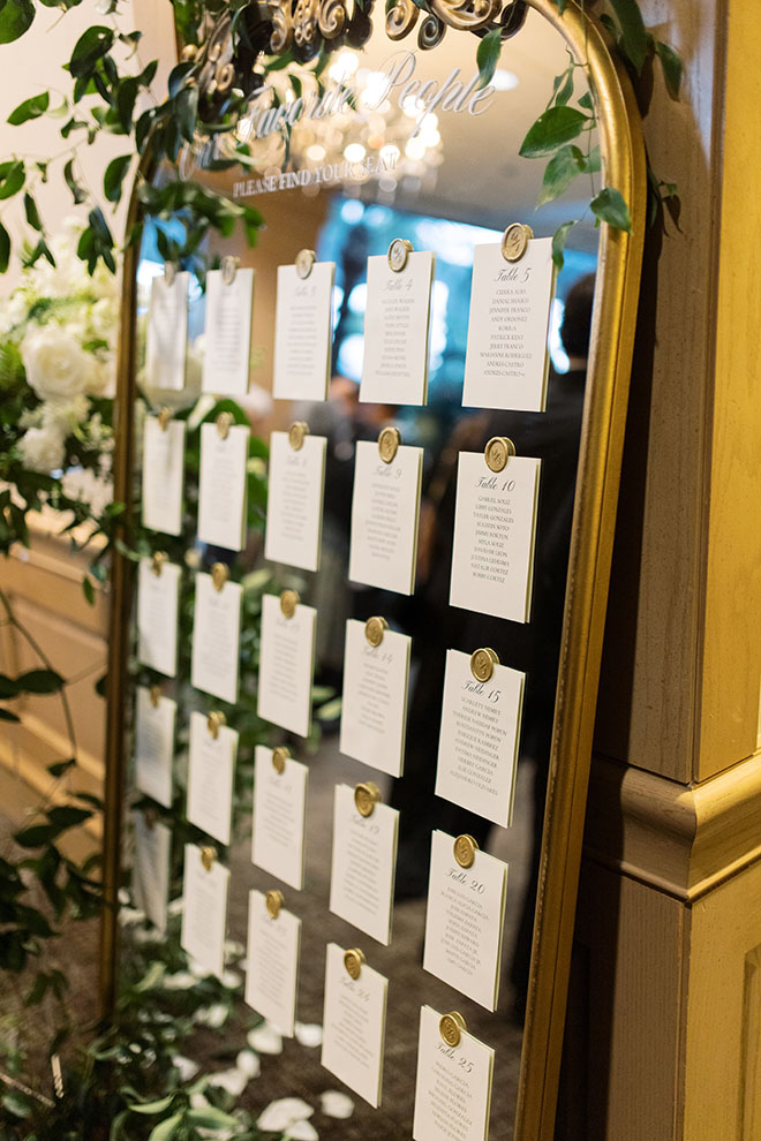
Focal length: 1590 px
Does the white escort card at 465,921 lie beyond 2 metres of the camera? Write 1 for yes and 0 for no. 0
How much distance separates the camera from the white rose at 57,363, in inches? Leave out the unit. 75.6
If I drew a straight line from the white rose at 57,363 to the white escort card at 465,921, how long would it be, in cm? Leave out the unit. 83.3
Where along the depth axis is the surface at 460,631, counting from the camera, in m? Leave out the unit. 1.595
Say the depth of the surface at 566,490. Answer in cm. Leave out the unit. 148.4
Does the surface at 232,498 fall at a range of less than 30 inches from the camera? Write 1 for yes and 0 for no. 0
